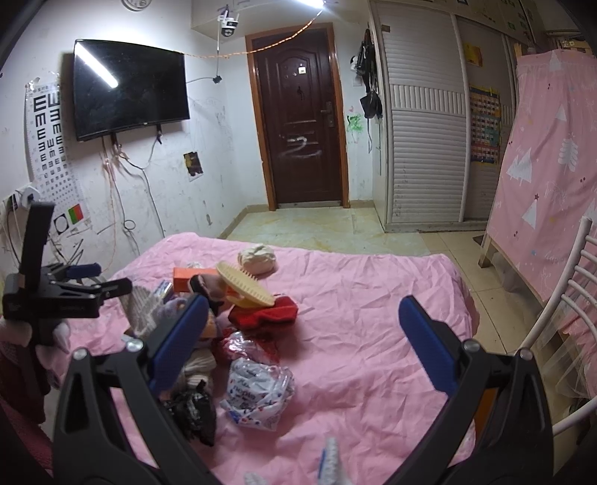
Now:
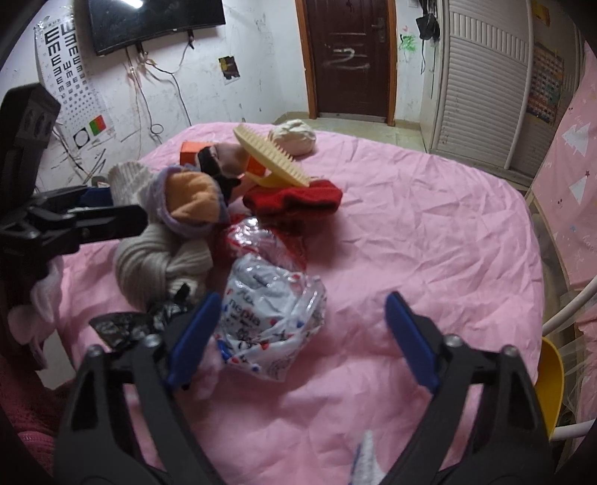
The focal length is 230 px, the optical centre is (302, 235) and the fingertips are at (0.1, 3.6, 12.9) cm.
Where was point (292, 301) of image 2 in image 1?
[273, 383]
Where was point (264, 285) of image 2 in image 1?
[254, 375]
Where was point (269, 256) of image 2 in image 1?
[253, 357]
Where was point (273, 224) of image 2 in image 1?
[253, 335]
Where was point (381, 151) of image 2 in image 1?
[328, 261]
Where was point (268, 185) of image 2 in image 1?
[244, 306]
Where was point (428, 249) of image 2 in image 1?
[365, 336]
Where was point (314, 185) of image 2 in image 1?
[278, 304]
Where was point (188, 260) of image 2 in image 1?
[200, 363]
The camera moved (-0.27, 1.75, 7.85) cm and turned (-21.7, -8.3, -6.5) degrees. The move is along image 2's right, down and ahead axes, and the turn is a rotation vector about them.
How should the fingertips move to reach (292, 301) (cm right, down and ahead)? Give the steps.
In image 1: (273, 383)
Lens distortion: too large to triangulate
Depth ≈ 10.4 cm
Right of the camera = (x − centre x) × depth / focal length = (292 − 302) × 10.4 / 230 = -0.5 cm
Down from the camera = (y − centre y) × depth / focal length = (301 − 235) × 10.4 / 230 = 3.0 cm
From the fingertips = (right, down, depth) − fingertips = (-0.5, 3.0, 10.4) − (0.1, 3.6, 12.9) = (-0.6, -0.6, -2.5) cm
If I closed now, would that point be between the fingertips? maybe
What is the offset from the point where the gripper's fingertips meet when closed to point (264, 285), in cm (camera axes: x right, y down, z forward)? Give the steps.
In image 1: (254, 375)
Lens distortion: too large to triangulate
Depth ≈ 11.1 cm
Right of the camera = (x − centre x) × depth / focal length = (264 − 302) × 11.1 / 230 = -1.8 cm
Down from the camera = (y − centre y) × depth / focal length = (285 − 235) × 11.1 / 230 = 2.4 cm
From the fingertips = (right, down, depth) − fingertips = (-1.8, 2.4, 11.1) − (0.1, 3.6, 12.9) = (-1.9, -1.2, -1.8) cm
If I closed now, would that point be between the fingertips? maybe
